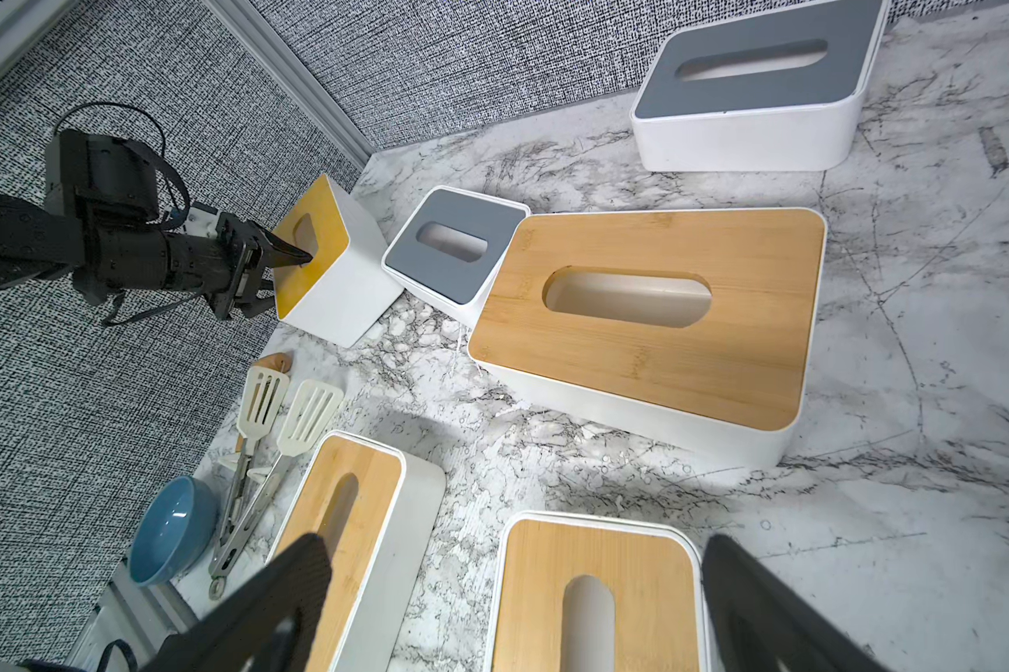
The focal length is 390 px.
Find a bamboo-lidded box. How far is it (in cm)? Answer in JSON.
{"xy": [712, 321], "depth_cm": 22.4}
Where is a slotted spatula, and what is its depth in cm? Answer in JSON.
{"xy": [319, 399], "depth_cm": 51.6}
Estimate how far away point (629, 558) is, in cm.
22.5
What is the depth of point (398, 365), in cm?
48.7
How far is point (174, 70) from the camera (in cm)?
57.7
